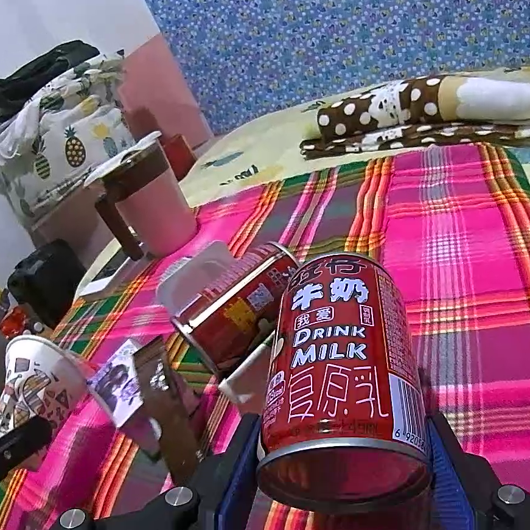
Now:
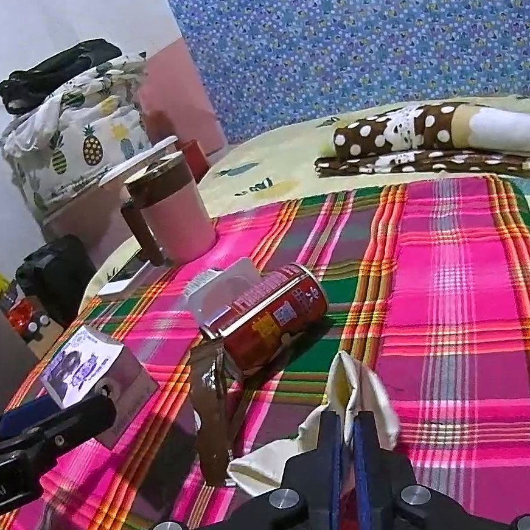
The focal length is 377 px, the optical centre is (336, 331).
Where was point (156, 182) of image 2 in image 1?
[132, 174]
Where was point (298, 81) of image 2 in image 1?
[280, 67]
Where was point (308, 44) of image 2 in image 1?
[288, 29]
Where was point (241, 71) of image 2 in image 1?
[222, 61]
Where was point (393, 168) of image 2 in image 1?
[380, 145]
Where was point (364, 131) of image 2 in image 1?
[349, 110]
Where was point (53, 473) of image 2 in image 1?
[37, 484]
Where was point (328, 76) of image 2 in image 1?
[311, 60]
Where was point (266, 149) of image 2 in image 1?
[252, 138]
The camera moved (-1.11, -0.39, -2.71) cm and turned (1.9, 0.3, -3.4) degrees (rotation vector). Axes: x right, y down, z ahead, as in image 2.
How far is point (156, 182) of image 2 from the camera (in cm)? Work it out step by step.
In image 1: (132, 174)
Lens distortion: too large to triangulate
Estimated depth ≈ 38.1 cm
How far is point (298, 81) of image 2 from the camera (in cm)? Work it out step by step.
In image 1: (280, 67)
Lens distortion: too large to triangulate
Estimated depth ≈ 119.4 cm
